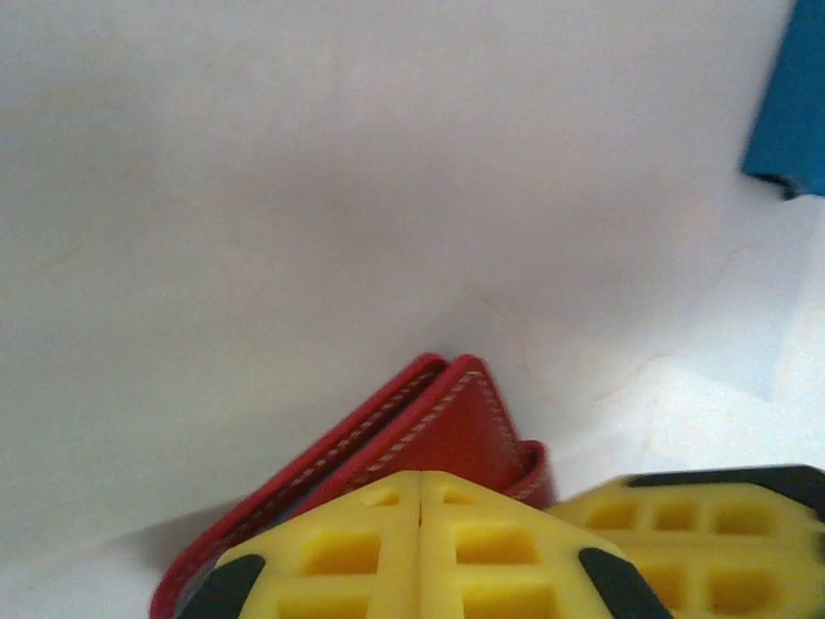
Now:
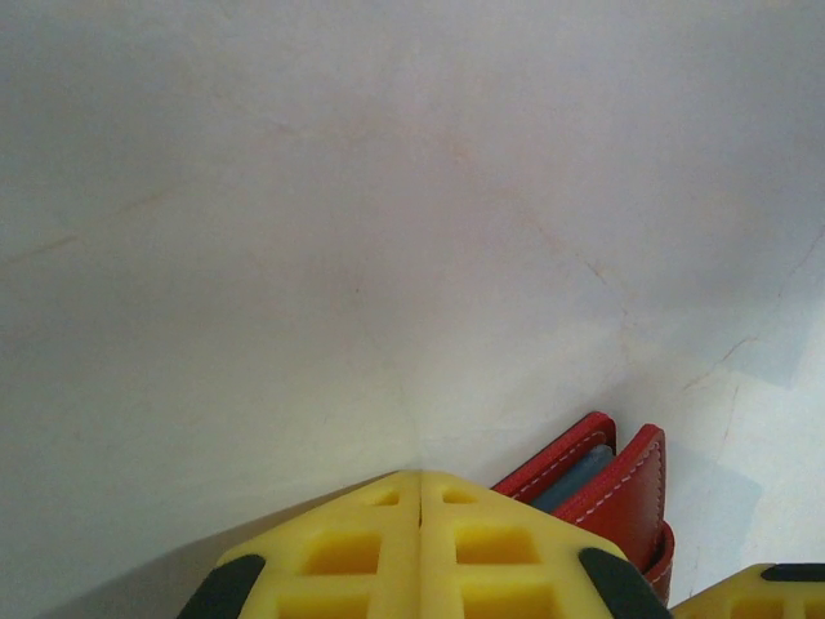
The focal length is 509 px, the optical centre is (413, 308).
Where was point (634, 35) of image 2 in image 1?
[505, 97]
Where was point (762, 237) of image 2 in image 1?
[665, 262]
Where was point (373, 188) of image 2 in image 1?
[256, 240]
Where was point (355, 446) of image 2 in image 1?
[254, 455]
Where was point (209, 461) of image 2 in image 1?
[118, 467]
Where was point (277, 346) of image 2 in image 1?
[175, 372]
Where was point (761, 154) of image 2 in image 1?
[654, 188]
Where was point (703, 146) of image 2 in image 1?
[589, 185]
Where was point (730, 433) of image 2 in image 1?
[651, 442]
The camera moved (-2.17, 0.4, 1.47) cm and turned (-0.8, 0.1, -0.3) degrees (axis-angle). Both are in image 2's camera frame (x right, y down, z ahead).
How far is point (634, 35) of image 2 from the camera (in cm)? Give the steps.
In image 1: (505, 97)
Lens distortion: small
With the camera's turn undone = (505, 97) rotated by (0.8, -0.1, 0.3) degrees = (506, 89)
Disparity in x = 506 - 634 = -128 px
Pixels from centre = 506 - 413 = 93 px
Depth = (focal length · move right - pixels from centre · move ahead) / disparity = (509 · (-2.17) - 93 · 1.47) / (-128) = (-1104.53 - 136.71) / (-128) = -1241.24 / (-128) = 9.7 cm
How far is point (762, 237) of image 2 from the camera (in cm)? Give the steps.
In image 1: (665, 262)
Lens distortion: small
With the camera's turn undone = (665, 262) rotated by (0.8, -0.1, 0.3) degrees = (664, 256)
Disparity in x = 664 - 762 = -98 px
Pixels from centre = 664 - 413 = 251 px
Depth = (focal length · move right - pixels from centre · move ahead) / disparity = (509 · (-2.17) - 251 · 1.47) / (-98) = (-1104.53 - 368.97) / (-98) = -1473.5 / (-98) = 15.0 cm
